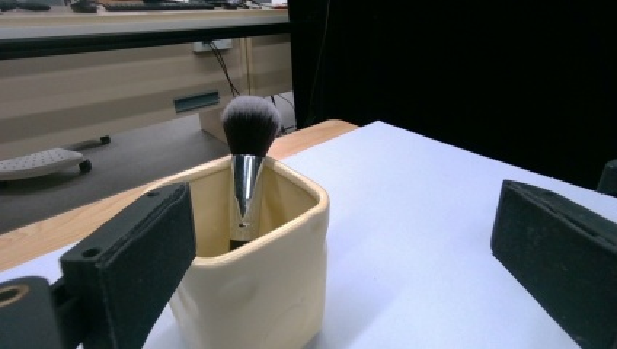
Input: How far does the brush at pixel 249,167 sit from the surface at 576,236?
Output: 15.1 cm.
Input: Which is farther away in this picture, the surface at 290,108 or the brush at pixel 249,167?
Output: The surface at 290,108.
Input: Could you estimate how far the surface at 537,250 is from the camera?
Output: 7.5 cm.
Input: Determine the distance from the surface at 459,179 to the surface at 293,39.
Output: 108.0 cm.
